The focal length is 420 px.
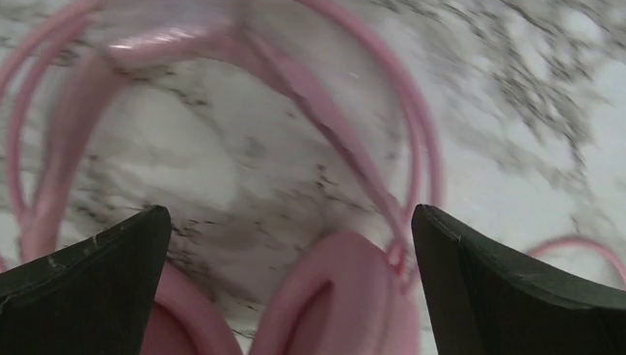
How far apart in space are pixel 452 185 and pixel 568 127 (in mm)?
63

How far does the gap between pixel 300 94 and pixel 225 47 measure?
0.039 meters

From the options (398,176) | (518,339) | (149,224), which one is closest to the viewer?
(518,339)

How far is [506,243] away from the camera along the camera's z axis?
24.4cm

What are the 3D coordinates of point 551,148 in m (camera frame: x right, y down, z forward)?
(0.122, -0.015, 0.212)

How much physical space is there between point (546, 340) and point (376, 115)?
141 millimetres

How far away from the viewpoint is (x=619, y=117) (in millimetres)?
205

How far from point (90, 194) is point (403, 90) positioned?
165 mm

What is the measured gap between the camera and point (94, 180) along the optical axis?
0.209 metres

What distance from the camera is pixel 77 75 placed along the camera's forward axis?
0.179 meters

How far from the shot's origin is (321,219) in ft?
0.748

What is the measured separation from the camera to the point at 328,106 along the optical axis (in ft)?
0.637

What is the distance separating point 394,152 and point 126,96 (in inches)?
5.10

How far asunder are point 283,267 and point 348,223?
48 mm

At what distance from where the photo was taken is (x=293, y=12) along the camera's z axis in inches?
6.76

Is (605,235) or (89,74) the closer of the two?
(89,74)

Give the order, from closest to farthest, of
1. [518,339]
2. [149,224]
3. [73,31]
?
[518,339]
[149,224]
[73,31]

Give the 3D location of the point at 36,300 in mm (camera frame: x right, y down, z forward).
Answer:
(-50, 22, 76)

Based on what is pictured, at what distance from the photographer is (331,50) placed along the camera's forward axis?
0.181 m

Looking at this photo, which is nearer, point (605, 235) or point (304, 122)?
point (304, 122)

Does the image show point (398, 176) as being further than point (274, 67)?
Yes

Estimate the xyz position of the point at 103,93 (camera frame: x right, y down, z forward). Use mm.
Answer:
(-93, -38, 184)

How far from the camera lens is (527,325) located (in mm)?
75
